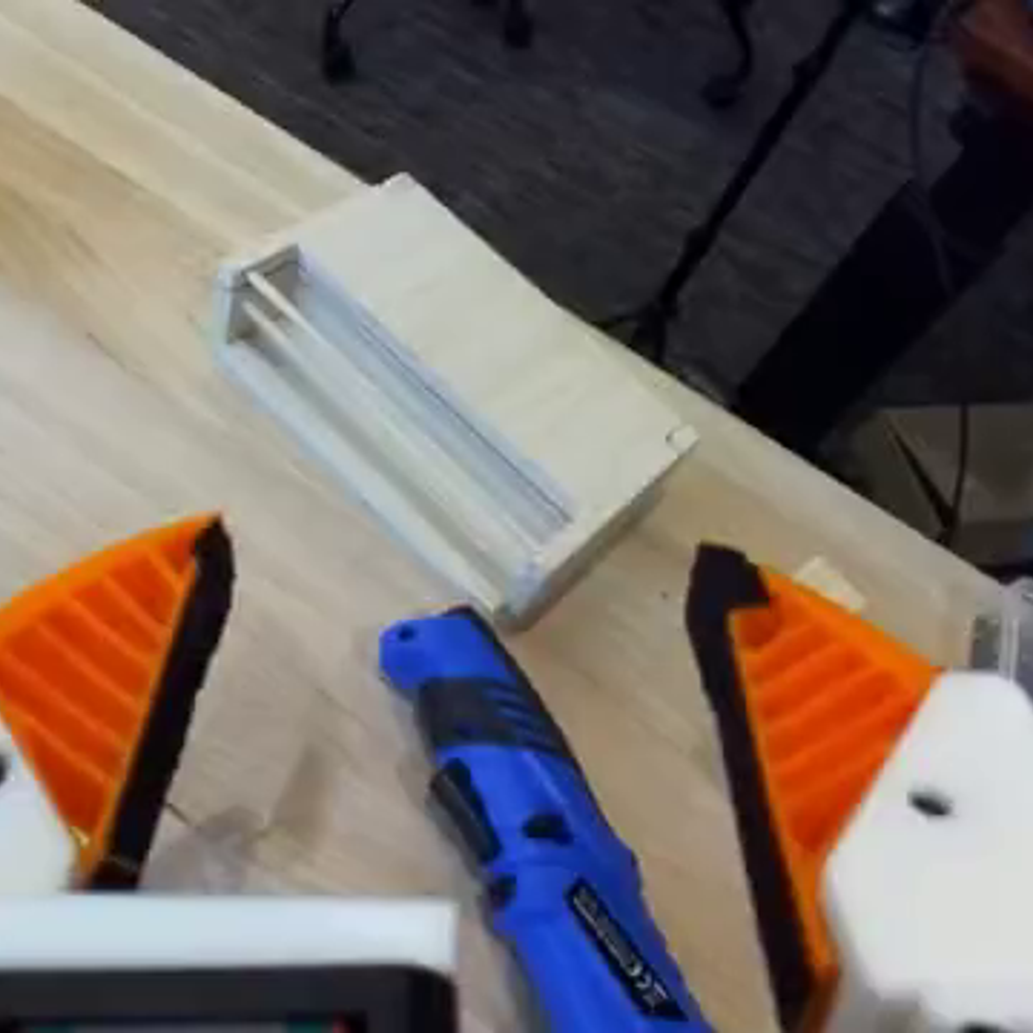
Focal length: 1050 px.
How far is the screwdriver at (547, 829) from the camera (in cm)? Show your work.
Physical span: about 4.6 cm
Endpoints: (473, 863), (599, 807)
Span in the image = sqrt((599 - 473)^2 + (863 - 807)^2) = 138 px
Distance = focal length * physical span / span in the image = 1050 * 4.6 / 138 = 35.0 cm
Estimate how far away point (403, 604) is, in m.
0.422
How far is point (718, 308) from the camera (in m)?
1.960
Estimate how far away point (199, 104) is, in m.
0.551
